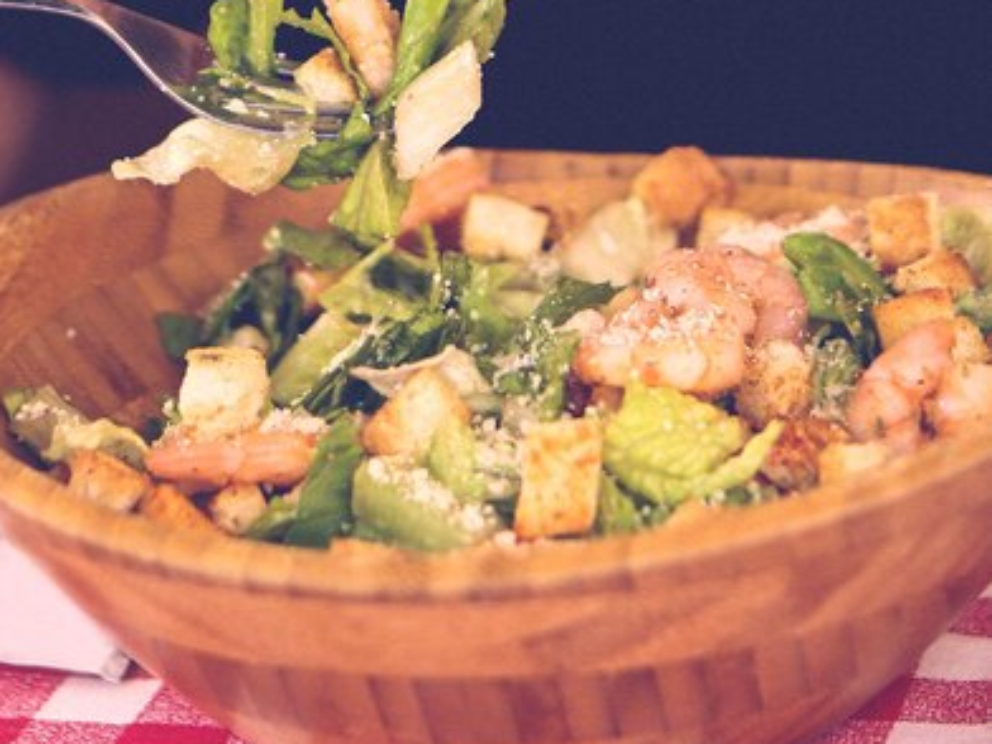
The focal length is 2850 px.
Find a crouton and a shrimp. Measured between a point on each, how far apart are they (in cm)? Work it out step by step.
Crouton: pixel (434, 110), depth ≈ 55.4 cm
Shrimp: pixel (694, 322), depth ≈ 51.0 cm
Offset in the image plane ≈ 5.9 cm
Depth offset = 55.4 - 51.0 = 4.4 cm
Distance = √(offset in the image plane² + depth offset²) = √(5.9² + 4.4²) = 7.4 cm
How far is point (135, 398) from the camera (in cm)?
59.0
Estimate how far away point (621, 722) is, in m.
0.459
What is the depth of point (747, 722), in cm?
46.8
